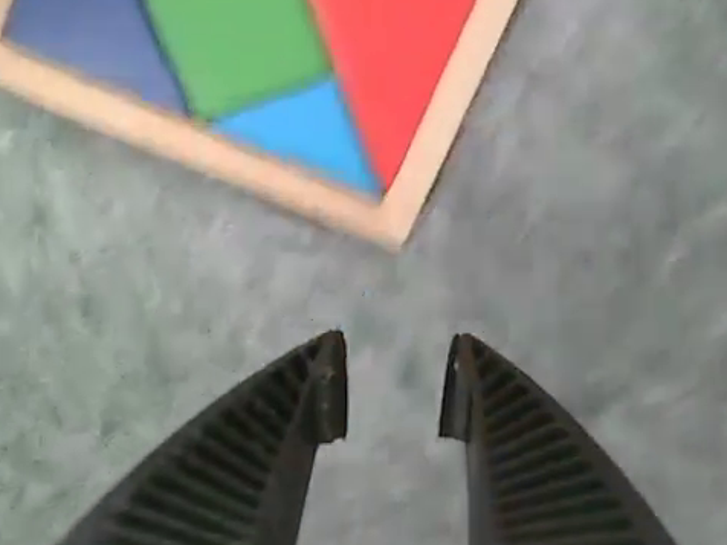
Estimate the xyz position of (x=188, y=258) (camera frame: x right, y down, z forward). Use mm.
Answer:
(-48, -4, 191)

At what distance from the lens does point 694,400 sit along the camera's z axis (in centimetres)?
21.7

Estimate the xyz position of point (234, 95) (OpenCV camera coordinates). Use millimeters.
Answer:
(-33, -46, 179)

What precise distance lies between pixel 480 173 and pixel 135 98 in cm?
9.5

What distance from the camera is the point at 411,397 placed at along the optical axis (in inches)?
8.19

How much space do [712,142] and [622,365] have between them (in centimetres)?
7.1

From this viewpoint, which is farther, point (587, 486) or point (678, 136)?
point (678, 136)

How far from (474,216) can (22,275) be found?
0.124 meters

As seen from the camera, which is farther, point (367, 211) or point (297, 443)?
point (367, 211)

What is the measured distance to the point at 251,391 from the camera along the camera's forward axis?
0.107 meters

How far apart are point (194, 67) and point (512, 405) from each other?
0.121 m

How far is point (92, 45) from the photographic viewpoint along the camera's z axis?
0.174 meters

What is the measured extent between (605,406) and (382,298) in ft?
0.258

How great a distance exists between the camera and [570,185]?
19.9 cm

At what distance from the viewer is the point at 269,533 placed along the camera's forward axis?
8.9 centimetres

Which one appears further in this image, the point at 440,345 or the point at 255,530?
the point at 440,345

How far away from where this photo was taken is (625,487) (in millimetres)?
90

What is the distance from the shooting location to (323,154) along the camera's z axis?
0.183 m

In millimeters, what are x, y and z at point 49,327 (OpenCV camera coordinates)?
(-85, 15, 191)

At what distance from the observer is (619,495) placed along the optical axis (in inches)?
3.51
